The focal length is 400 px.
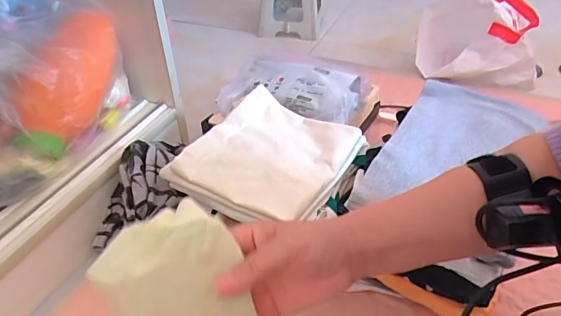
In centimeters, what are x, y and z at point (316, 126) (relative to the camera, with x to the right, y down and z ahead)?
(5.3, -4.5, 58.9)

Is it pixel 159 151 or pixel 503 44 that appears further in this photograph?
pixel 503 44

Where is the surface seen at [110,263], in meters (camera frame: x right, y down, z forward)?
(-0.110, 0.068, 0.261)

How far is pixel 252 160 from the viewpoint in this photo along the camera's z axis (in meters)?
0.530

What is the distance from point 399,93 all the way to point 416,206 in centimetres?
68.7

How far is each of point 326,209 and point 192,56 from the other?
788mm

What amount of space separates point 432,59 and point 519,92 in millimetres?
223

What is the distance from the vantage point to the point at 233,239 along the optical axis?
0.957 feet

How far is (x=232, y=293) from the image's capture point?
0.270 m

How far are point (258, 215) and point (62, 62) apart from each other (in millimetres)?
326

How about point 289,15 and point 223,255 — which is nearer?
point 223,255

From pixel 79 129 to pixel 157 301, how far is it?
36.9 cm

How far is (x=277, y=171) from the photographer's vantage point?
0.519 meters

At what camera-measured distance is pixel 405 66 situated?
1.176 meters

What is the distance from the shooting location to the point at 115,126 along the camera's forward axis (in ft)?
2.080

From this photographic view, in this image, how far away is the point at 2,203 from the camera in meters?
0.490

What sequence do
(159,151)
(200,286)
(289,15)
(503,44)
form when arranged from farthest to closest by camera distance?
(289,15), (503,44), (159,151), (200,286)

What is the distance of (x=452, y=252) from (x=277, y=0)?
1.127 m

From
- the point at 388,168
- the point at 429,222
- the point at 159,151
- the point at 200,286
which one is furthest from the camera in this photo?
the point at 159,151

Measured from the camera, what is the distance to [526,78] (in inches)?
38.01

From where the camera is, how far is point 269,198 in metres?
0.481

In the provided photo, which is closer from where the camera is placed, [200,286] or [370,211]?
[200,286]

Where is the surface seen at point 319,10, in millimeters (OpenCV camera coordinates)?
(120, -458, 1257)
